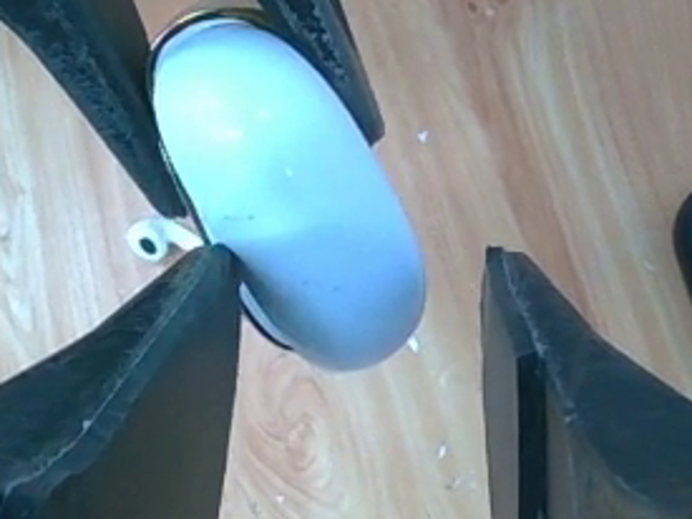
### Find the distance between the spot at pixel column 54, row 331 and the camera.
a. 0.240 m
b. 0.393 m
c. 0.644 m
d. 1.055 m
b.

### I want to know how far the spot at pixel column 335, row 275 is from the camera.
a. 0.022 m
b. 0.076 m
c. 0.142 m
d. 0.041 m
c.

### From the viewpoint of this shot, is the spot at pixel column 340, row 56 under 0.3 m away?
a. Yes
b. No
a.

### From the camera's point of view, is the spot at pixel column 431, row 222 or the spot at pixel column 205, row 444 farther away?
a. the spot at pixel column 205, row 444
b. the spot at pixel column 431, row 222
b.

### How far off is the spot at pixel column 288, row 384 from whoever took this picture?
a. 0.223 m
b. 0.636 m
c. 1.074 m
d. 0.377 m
d.

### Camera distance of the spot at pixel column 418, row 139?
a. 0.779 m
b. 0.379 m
b.

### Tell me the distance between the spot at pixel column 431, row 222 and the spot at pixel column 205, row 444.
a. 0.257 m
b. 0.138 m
a.

